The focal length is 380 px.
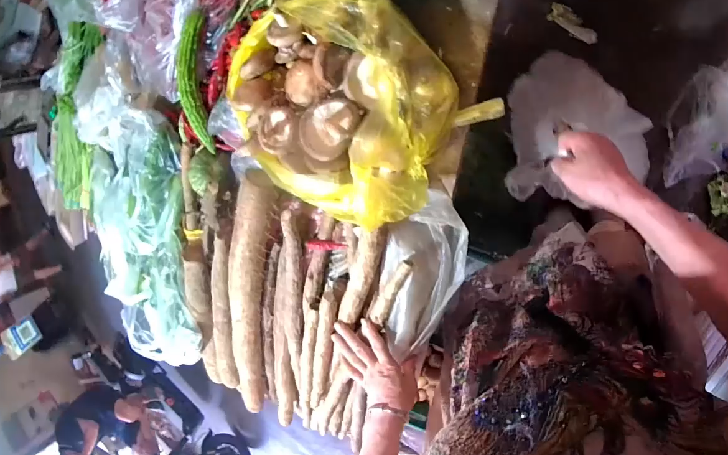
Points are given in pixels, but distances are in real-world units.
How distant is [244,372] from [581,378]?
2.009 feet

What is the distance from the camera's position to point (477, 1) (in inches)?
14.42

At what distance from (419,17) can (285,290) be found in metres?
0.43

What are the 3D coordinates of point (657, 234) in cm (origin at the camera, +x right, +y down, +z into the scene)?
(27.1, 1.1, 28.2)

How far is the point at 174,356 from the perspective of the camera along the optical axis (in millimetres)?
750

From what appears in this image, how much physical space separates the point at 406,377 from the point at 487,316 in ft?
0.54

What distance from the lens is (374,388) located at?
54.3cm

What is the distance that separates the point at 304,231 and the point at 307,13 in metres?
0.30

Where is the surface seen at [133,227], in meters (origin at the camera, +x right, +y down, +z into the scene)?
(-0.516, 0.011, 0.732)

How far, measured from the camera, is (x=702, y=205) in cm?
76.7

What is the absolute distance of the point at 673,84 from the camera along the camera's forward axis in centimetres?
73.5

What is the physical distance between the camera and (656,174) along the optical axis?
84.3 centimetres

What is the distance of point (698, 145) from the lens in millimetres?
733

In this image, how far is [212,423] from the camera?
2.49 meters

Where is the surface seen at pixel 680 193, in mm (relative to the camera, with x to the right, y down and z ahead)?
(876, -85, 802)

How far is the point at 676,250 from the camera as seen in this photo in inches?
10.49
